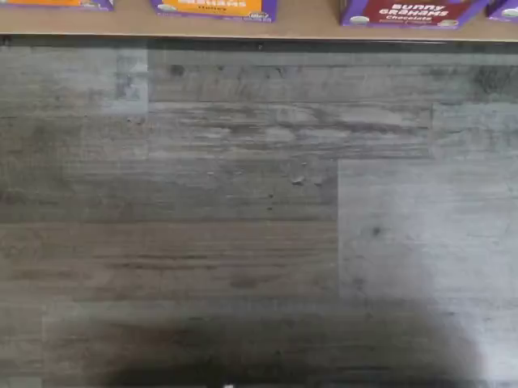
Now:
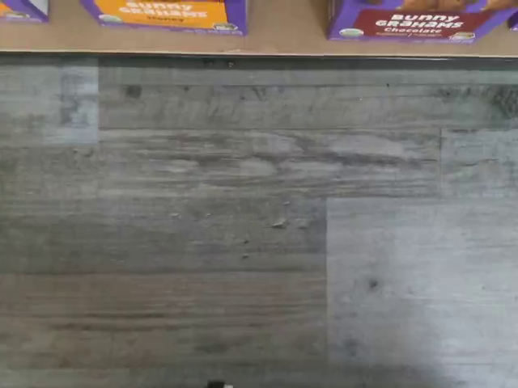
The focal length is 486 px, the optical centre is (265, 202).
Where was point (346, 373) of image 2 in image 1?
[353, 305]
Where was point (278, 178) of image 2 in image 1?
[297, 143]
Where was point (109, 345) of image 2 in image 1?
[157, 281]
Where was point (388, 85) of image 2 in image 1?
[388, 65]
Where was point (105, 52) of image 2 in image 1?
[159, 36]
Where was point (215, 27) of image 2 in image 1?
[250, 15]
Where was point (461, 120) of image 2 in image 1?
[449, 95]
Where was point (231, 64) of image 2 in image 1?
[260, 46]
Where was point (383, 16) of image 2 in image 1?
[385, 5]
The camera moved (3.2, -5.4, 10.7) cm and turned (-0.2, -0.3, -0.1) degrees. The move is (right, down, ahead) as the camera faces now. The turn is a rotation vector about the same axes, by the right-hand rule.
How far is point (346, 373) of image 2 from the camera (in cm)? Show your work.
Same point in image 1: (353, 305)
Lens distortion: small
Without the rotation = (353, 305) rotated by (0.2, 0.3, 0.1) degrees = (355, 303)
Parallax in y = 303 - 373 = -70 px
Pixels from centre = 303 - 202 = 101 px
Depth = (focal length · move down - pixels from centre · move ahead) / parallax = (486 · (-5.4) - 101 · 10.7) / (-70) = (-2624.4 - 1080.7) / (-70) = -3705.1 / (-70) = 52.9 cm
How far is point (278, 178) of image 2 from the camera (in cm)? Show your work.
Same point in image 1: (297, 143)
Lens distortion: small
Without the rotation = (297, 143) rotated by (0.2, 0.3, 0.1) degrees = (300, 141)
Parallax in y = 141 - 178 = -37 px
Pixels from centre = 141 - 202 = -61 px
Depth = (focal length · move down - pixels from centre · move ahead) / parallax = (486 · (-5.4) - (-61) · 10.7) / (-37) = (-2624.4 - (-652.7)) / (-37) = -1971.7 / (-37) = 53.3 cm
